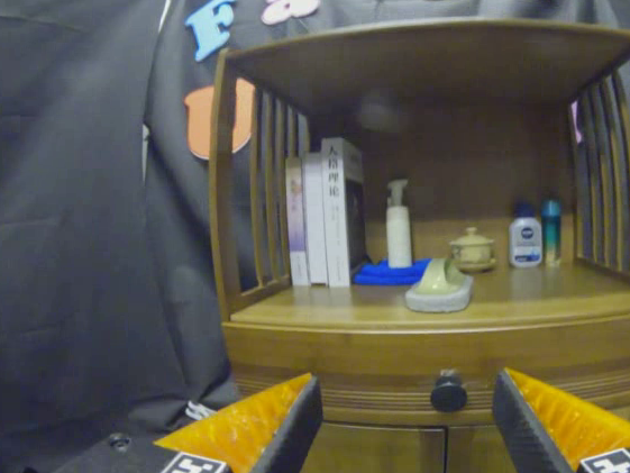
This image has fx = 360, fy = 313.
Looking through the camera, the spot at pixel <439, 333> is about 0.337 meters away.
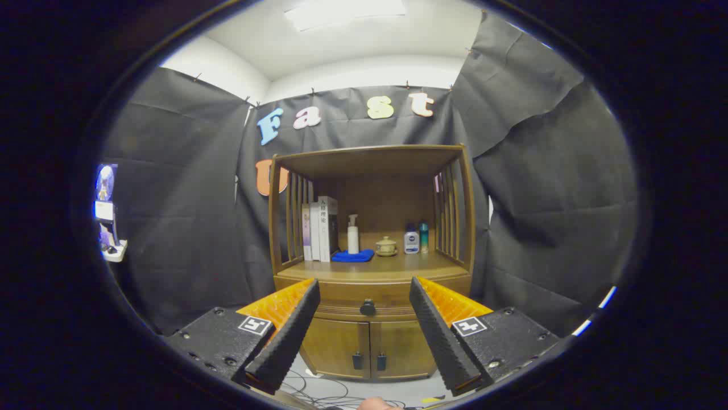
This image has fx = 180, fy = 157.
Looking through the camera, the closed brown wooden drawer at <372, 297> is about 0.406 meters away.
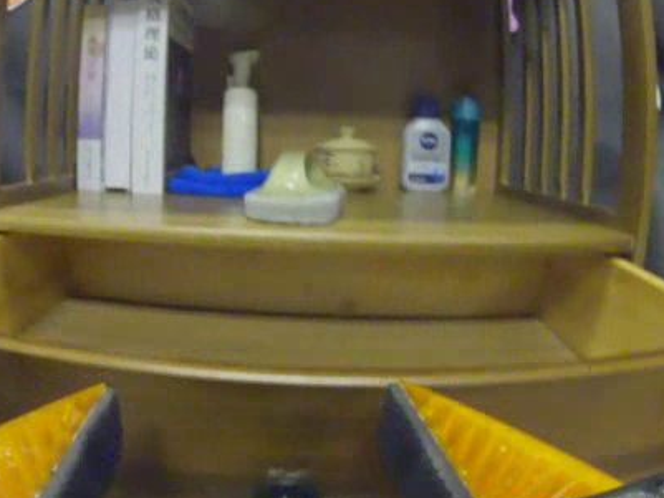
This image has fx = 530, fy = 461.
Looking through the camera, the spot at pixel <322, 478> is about 0.155 meters away.
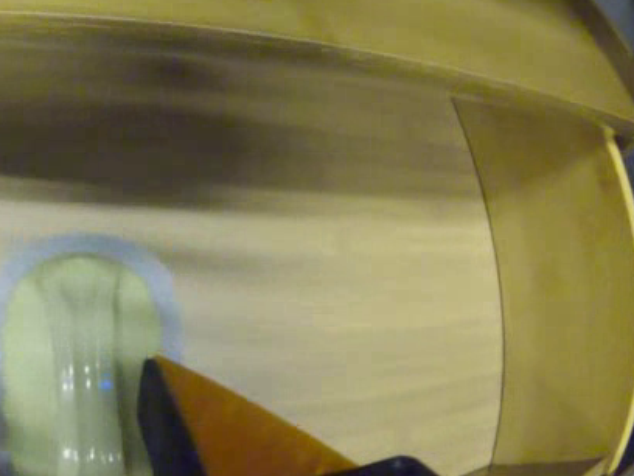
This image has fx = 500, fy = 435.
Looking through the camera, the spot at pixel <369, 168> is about 0.284 meters away.
